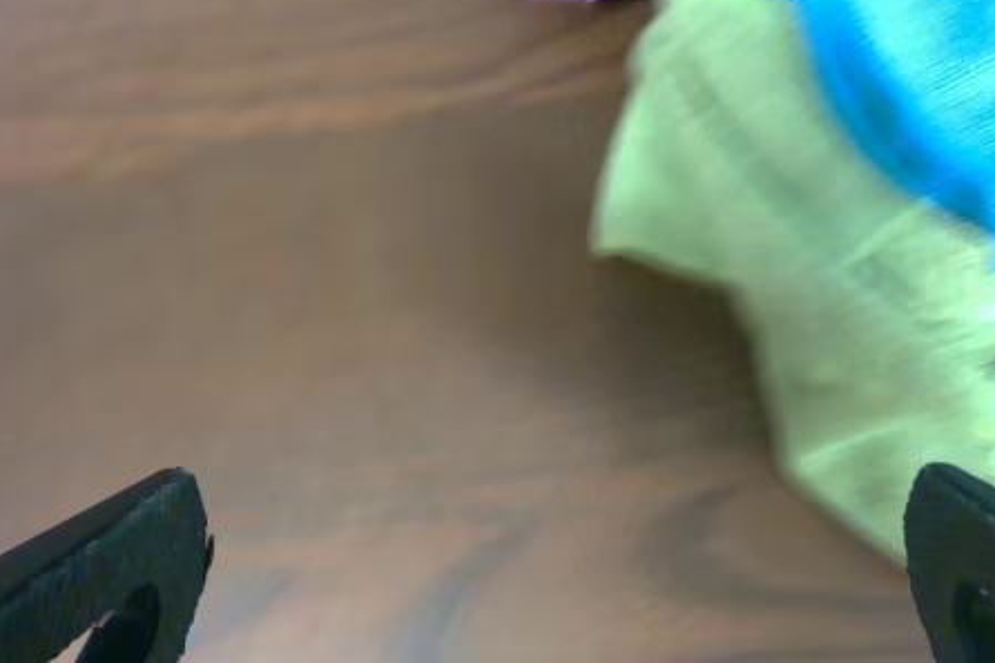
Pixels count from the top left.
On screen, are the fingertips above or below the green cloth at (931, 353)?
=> below
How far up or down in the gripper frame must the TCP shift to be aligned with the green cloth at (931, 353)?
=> 46 mm down
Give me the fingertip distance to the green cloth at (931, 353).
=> about 171 mm
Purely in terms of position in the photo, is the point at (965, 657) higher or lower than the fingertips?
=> lower
